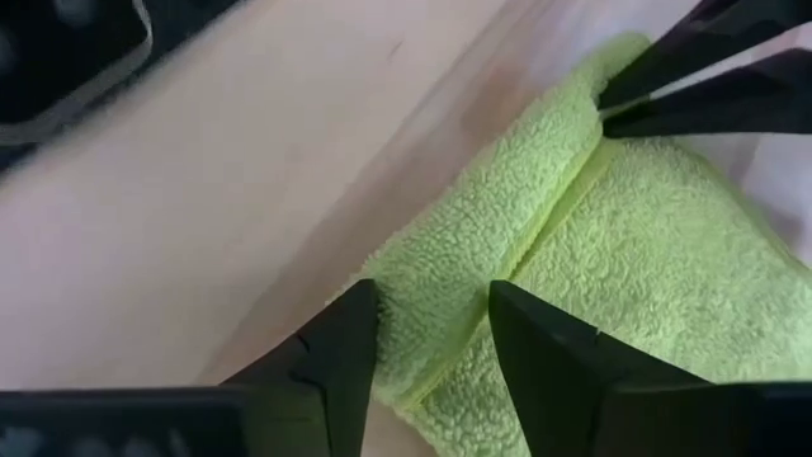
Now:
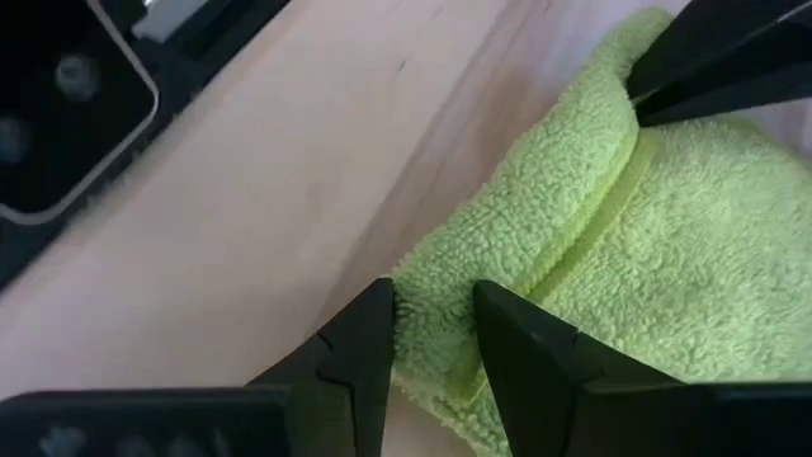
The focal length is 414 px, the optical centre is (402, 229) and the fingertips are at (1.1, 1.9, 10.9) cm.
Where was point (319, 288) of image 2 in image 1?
[268, 275]
